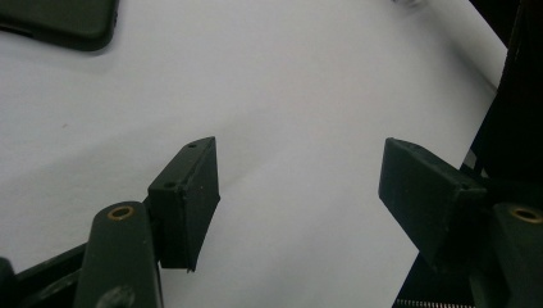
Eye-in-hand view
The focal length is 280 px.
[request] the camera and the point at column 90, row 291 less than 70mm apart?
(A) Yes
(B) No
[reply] A
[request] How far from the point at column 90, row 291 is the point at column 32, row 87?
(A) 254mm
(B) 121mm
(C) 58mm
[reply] B
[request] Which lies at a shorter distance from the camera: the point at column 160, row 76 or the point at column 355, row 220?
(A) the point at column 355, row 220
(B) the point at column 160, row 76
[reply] B
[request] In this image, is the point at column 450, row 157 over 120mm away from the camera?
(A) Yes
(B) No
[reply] A
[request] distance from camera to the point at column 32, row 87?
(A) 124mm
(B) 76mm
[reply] A
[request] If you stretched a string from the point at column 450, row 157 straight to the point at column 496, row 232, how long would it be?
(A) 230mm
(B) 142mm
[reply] A
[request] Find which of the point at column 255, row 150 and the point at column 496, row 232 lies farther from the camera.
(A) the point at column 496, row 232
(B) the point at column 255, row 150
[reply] B
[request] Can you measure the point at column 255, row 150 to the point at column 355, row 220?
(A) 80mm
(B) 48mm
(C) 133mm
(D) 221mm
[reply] A
